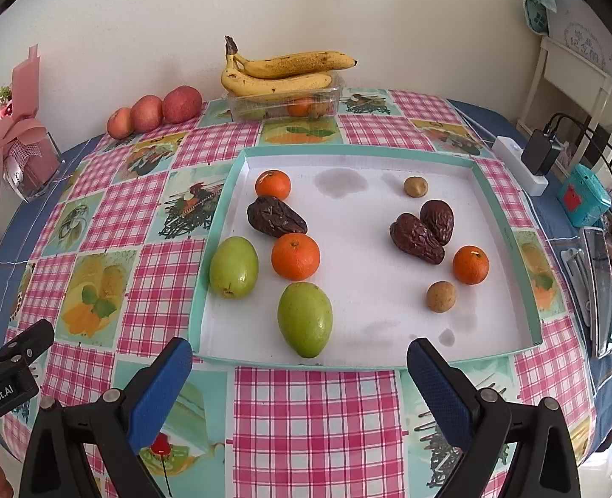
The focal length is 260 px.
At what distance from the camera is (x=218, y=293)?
0.185 m

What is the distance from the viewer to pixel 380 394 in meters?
0.159

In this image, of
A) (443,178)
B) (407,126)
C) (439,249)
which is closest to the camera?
(439,249)

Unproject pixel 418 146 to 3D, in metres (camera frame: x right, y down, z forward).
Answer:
(0.151, -0.139, 0.309)

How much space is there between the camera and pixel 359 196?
261 millimetres

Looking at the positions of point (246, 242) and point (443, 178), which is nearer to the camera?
point (246, 242)

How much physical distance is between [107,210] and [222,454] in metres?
0.331

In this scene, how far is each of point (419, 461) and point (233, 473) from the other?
0.132 m

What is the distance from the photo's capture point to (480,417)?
0.052 meters

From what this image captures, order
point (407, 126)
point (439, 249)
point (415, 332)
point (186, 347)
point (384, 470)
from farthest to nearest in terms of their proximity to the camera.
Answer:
point (407, 126), point (439, 249), point (415, 332), point (384, 470), point (186, 347)

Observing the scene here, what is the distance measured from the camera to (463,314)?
187 millimetres

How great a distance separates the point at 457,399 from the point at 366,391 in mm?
115

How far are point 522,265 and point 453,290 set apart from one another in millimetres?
90

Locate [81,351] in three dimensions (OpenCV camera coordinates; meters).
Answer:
(-0.226, 0.099, 0.174)

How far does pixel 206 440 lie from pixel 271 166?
28.0 centimetres

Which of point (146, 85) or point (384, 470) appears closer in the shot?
point (384, 470)

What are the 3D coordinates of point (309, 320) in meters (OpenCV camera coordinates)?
(0.003, 0.046, 0.162)

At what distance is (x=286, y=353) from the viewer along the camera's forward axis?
179 millimetres

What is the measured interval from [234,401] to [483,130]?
551 millimetres

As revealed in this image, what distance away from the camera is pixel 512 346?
166mm

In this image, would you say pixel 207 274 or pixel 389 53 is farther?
pixel 389 53

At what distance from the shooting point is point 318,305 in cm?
16.6

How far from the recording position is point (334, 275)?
213 millimetres
